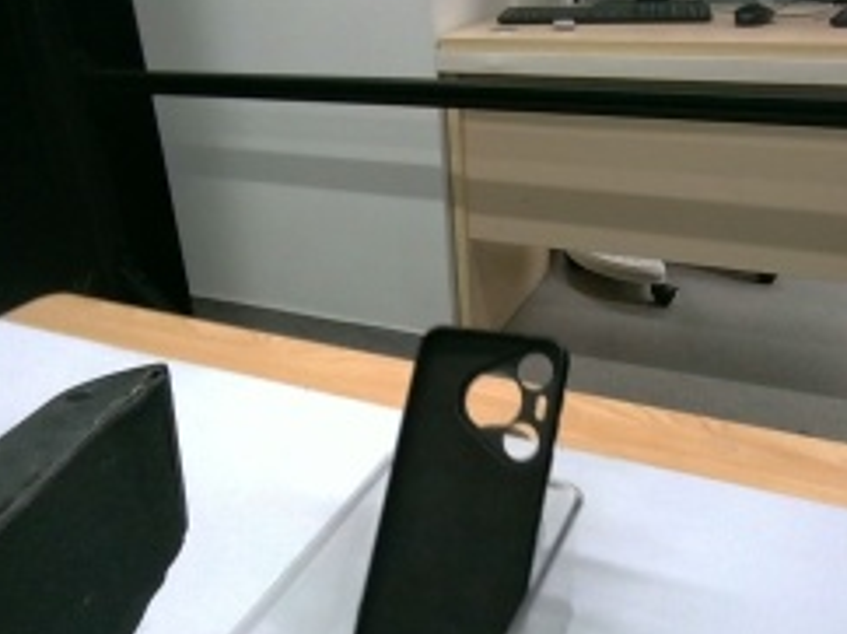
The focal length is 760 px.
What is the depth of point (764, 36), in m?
1.32
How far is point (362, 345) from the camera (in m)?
1.86
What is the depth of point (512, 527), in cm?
34.9
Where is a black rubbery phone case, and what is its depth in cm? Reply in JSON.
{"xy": [463, 492], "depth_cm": 36.2}
